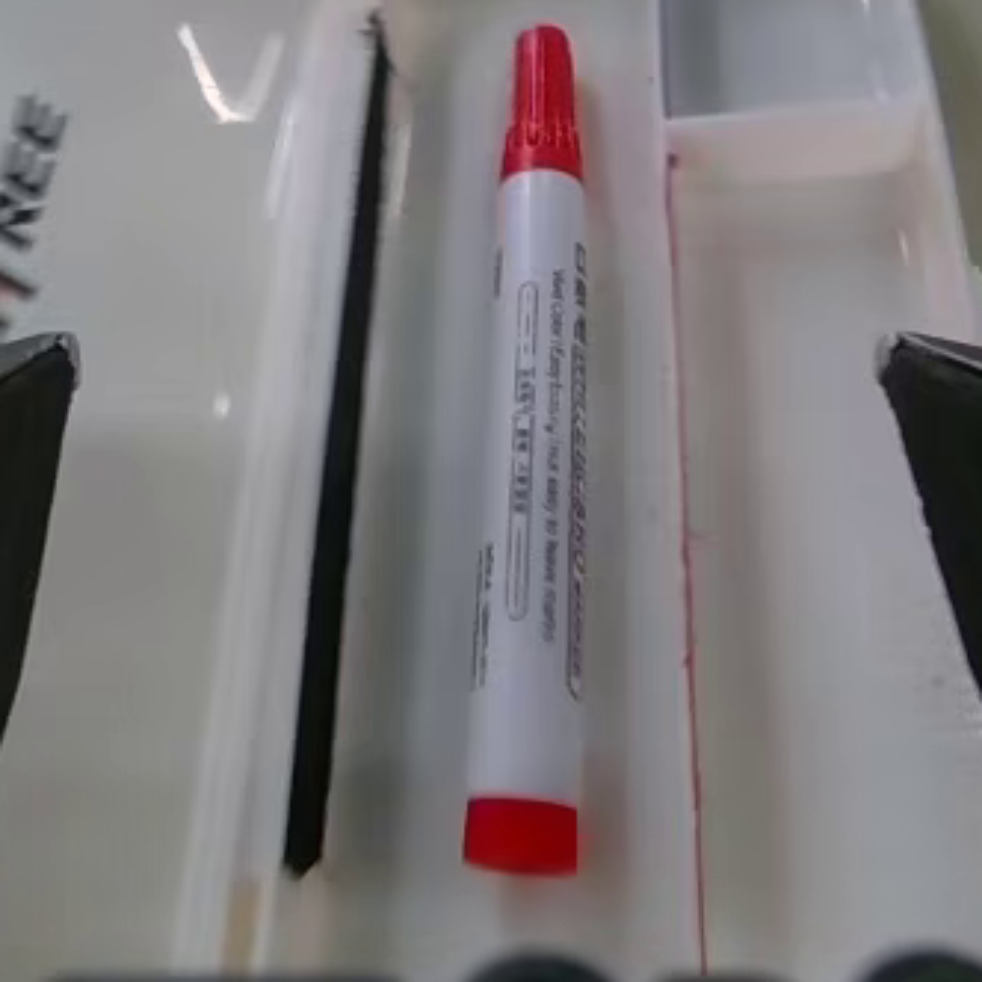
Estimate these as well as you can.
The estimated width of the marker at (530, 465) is thirteen millimetres.
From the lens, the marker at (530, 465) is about one hundred sixty-seven millimetres away.
